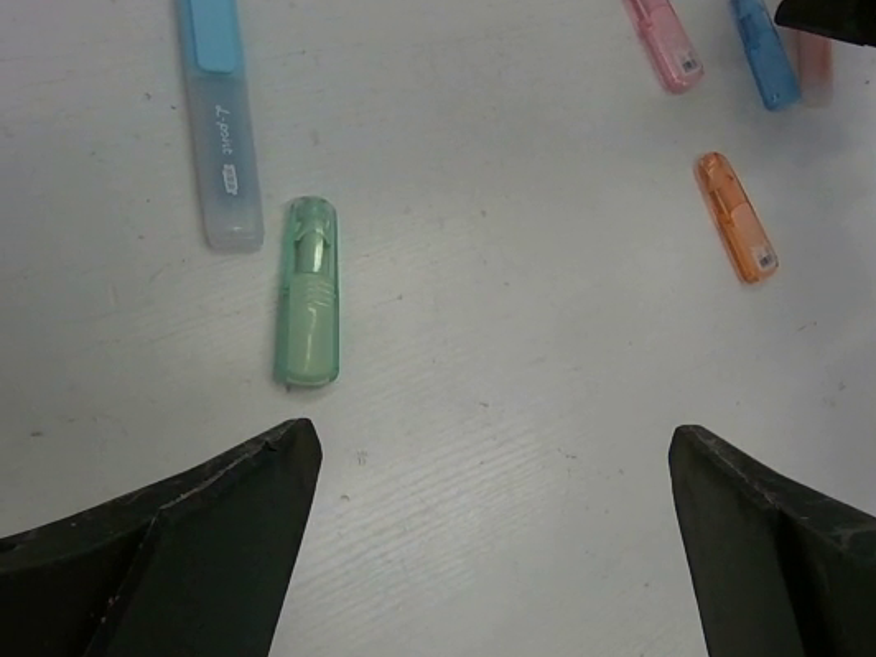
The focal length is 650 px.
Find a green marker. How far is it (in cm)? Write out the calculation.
Pixel: (308, 290)
Edges: (306, 196), (306, 387)
Size in pixels = 387 - 196 = 191 px
Physical size: about 8.6 cm
Depth = focal length * physical size / size in pixels = 650 * 8.6 / 191 = 29.3 cm
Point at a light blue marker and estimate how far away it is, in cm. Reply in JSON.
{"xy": [218, 112], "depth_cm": 27.3}
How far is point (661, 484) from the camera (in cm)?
37.1
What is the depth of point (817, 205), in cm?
44.8
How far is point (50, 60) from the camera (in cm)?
25.9
